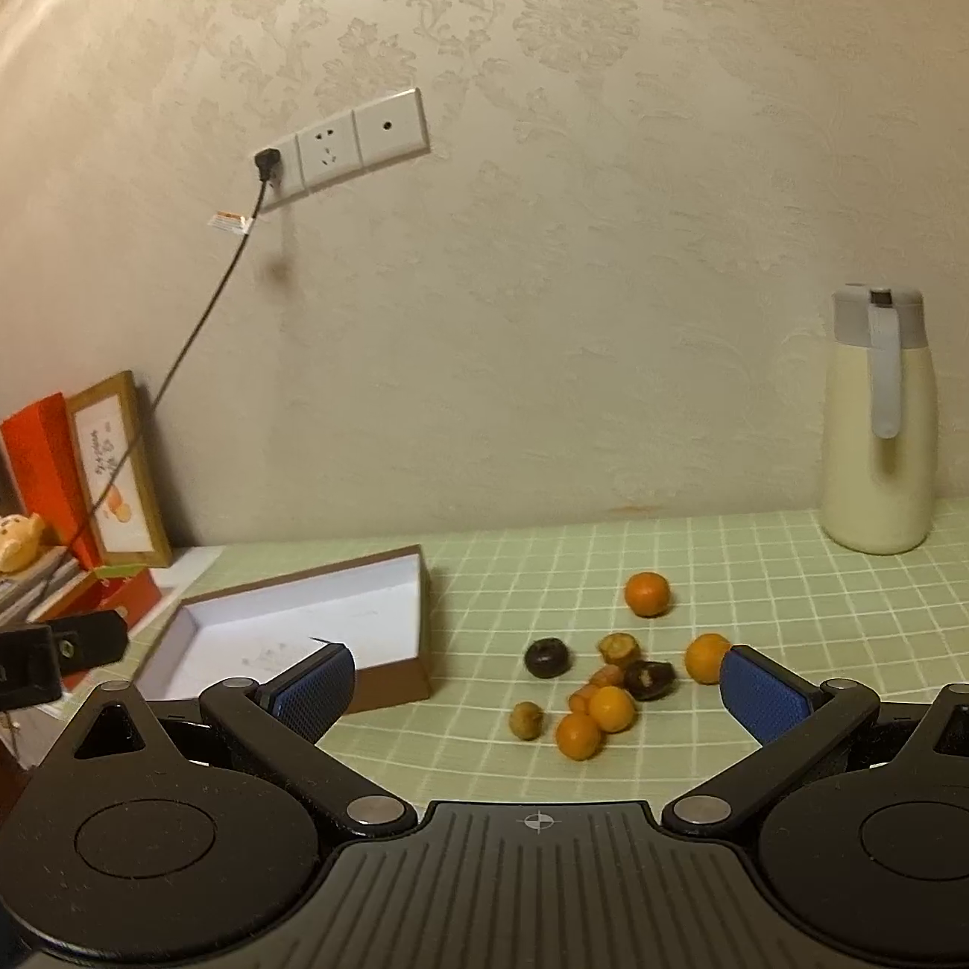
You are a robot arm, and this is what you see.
Suppose the camera were aimed squarely at the dark round fruit at (545, 657). Which way, right or left, should it pan to center the cream thermos jug?

right

If crop_x is updated from the dark round fruit at (545, 657)'s center x to the cream thermos jug's center x, does the crop move toward the right or left?

right

